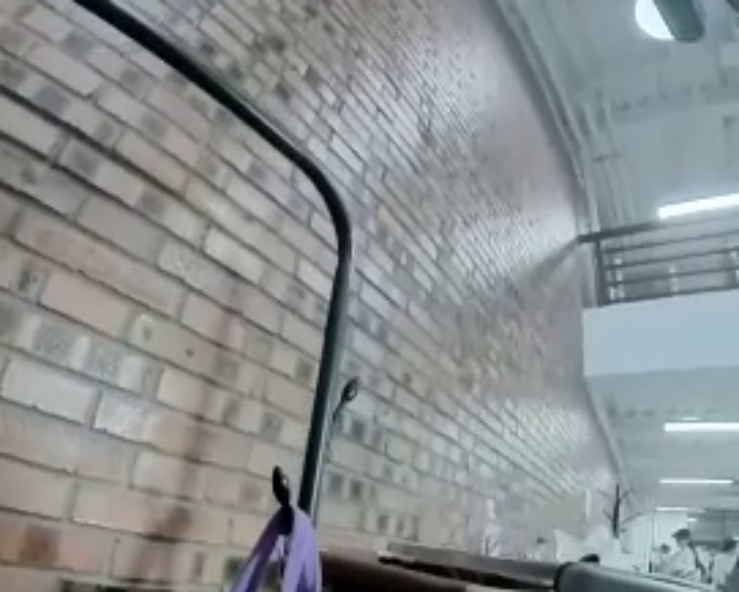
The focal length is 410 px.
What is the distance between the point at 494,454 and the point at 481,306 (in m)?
0.567

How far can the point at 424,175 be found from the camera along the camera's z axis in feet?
4.514

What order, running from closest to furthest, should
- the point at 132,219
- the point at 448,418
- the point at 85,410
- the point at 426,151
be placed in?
the point at 85,410 → the point at 132,219 → the point at 448,418 → the point at 426,151

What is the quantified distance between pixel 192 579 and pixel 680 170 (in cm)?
627.1

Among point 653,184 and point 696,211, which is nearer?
point 696,211

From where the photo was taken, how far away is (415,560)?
0.764m

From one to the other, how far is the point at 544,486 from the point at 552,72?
4.405 meters

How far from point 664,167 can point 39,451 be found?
6272 millimetres

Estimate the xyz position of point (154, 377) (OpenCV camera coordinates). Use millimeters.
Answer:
(-304, 102, 531)

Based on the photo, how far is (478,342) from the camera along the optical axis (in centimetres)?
148.5

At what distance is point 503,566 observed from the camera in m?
0.667

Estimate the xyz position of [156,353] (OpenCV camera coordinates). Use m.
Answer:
(-0.302, 0.069, 0.544)

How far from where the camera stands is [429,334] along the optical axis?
1.199 meters

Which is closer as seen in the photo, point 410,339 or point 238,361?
point 238,361

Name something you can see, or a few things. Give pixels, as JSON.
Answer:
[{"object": "backpack", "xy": [276, 568]}]

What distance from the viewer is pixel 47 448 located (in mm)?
390

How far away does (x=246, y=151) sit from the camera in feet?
2.564

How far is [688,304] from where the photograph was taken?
10.702 ft
